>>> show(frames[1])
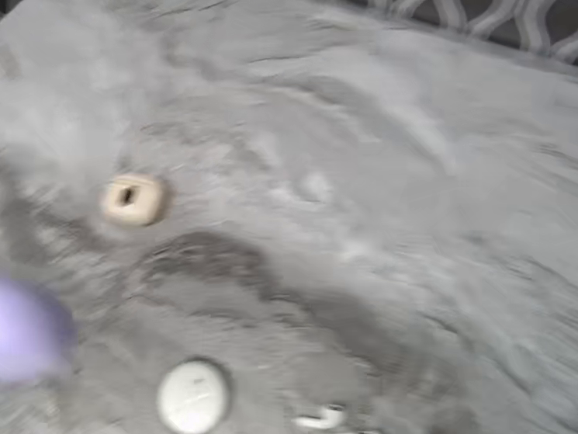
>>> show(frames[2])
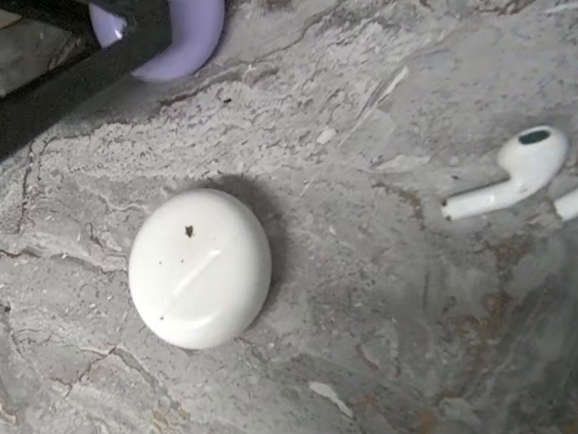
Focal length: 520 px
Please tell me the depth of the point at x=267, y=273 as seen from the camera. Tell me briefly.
It's 164 millimetres away.
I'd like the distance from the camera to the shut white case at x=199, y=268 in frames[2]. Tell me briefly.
Somewhere near 160 millimetres.
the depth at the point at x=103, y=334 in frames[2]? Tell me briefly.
Roughly 186 millimetres.
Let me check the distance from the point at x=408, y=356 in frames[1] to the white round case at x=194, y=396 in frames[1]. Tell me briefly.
Somewhere around 161 millimetres.
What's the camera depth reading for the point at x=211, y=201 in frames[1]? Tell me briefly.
Its depth is about 478 millimetres.
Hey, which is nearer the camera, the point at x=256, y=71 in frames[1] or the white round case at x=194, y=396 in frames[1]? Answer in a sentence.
Pretty sure it's the white round case at x=194, y=396 in frames[1].
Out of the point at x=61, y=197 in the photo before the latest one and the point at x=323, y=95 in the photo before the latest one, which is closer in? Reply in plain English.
The point at x=61, y=197 in the photo before the latest one, by the look of it.
